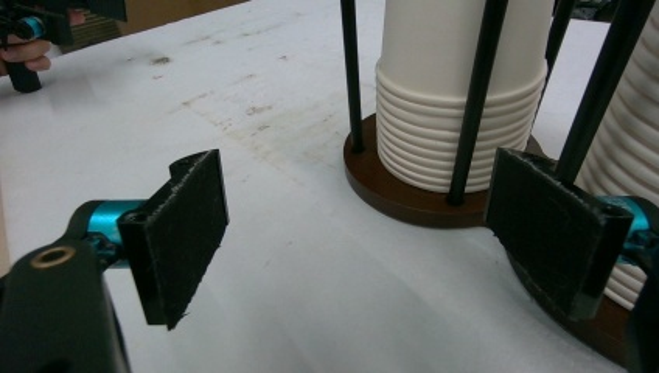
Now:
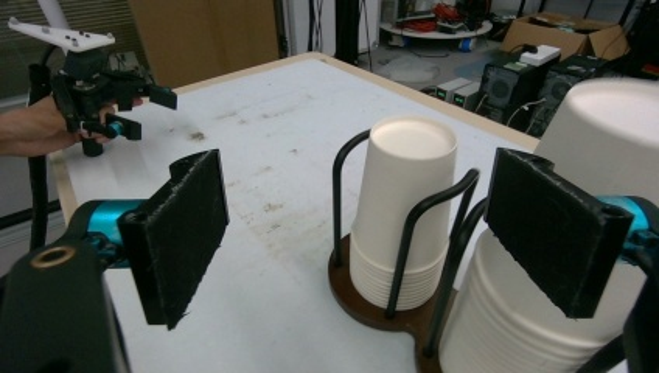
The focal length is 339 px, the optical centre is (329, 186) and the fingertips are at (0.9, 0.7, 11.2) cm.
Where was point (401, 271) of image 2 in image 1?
[481, 98]
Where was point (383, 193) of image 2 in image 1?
out of view
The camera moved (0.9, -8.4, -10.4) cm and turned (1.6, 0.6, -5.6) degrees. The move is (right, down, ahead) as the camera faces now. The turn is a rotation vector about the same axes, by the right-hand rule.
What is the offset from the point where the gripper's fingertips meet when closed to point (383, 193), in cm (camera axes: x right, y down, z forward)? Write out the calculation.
Same point in image 1: out of view, so can't triangulate
Depth ≈ 20.9 cm
Right of the camera = (x − centre x) × depth ÷ focal length = (383 − 329) × 20.9 ÷ 339 = 3.3 cm
Down from the camera = (y − centre y) × depth ÷ focal length = (193 − 186) × 20.9 ÷ 339 = 0.4 cm
Offset = (right, down, depth) − fingertips = (3.3, 0.4, 20.9) − (0.9, 0.7, 11.2) = (2.4, -0.3, 9.7) cm
Between the fingers? no
